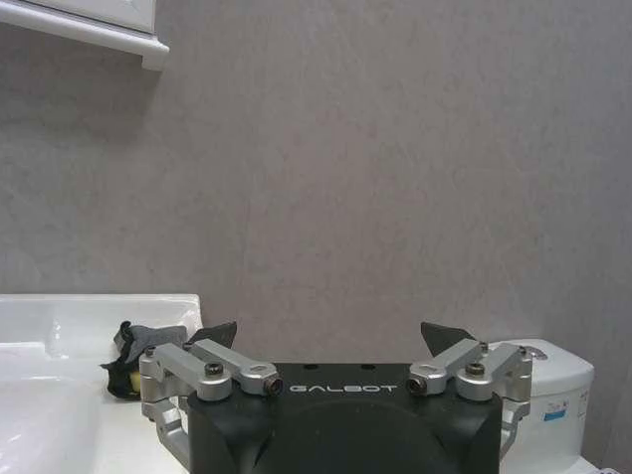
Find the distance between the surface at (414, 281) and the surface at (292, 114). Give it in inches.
15.3
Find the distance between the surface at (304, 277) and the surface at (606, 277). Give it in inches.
32.7
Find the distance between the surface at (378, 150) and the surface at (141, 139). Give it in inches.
15.2
